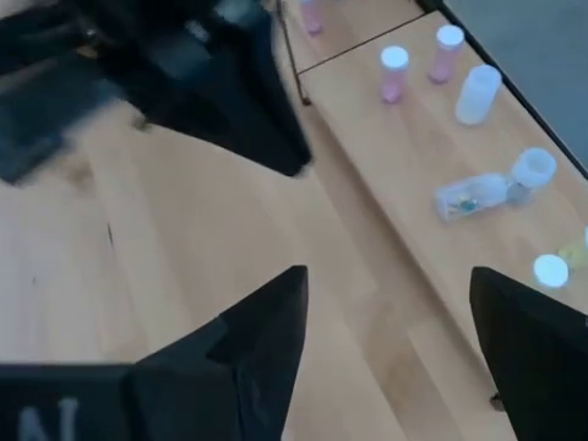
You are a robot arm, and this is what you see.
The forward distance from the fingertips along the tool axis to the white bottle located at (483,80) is 305 mm.
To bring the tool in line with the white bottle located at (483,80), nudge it right.
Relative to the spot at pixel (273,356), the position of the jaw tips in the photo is higher.
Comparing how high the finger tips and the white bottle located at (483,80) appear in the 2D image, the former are lower.
